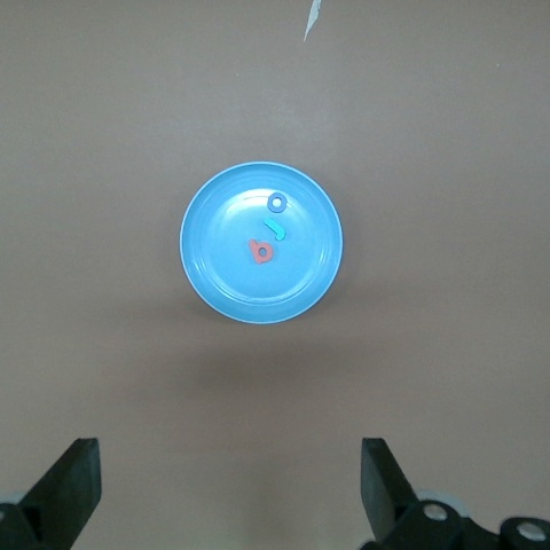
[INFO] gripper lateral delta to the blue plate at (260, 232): 1.0 cm right
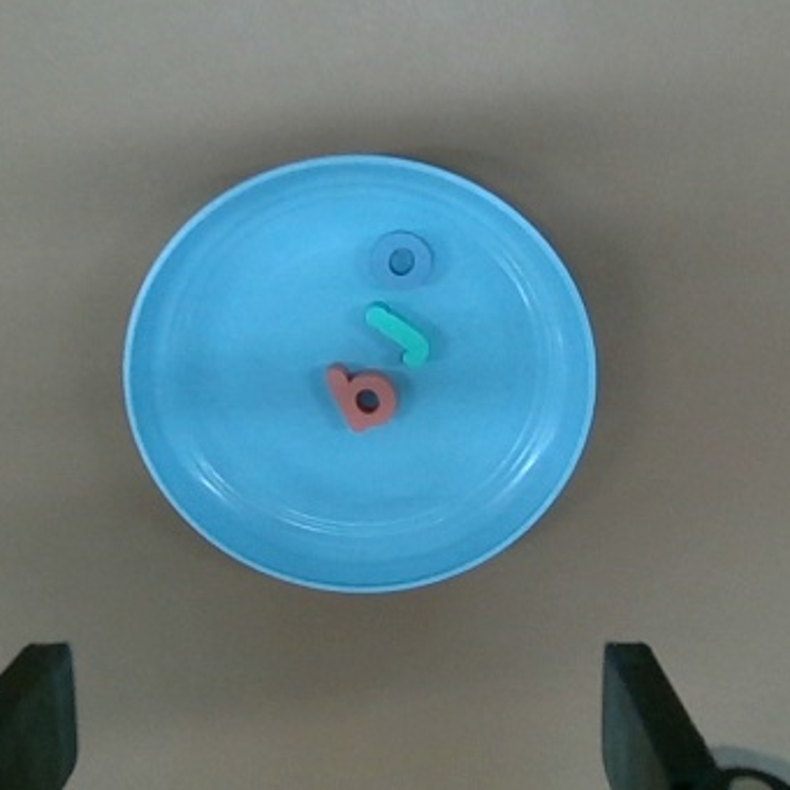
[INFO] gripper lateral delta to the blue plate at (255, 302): 5.1 cm left
